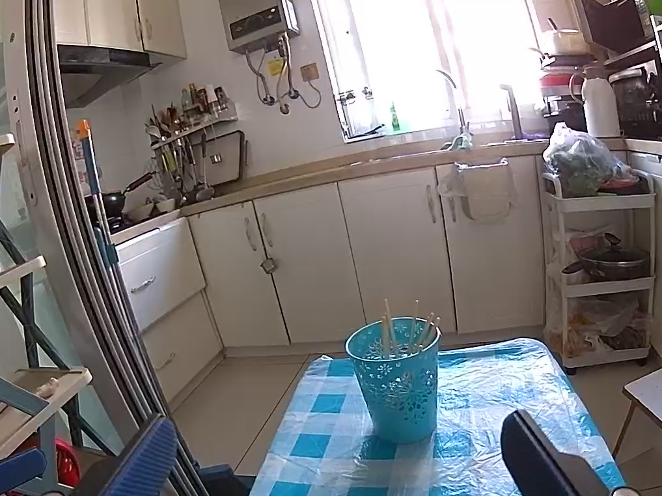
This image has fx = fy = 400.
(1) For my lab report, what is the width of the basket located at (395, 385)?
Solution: around 11.9cm
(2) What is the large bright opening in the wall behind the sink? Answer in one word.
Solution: Window
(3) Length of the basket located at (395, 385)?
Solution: around 19.4cm
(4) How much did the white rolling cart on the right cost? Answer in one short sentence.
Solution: I can't tell from the photo how much the cart cost.
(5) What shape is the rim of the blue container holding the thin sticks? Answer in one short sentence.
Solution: The rim of the blue container is round.
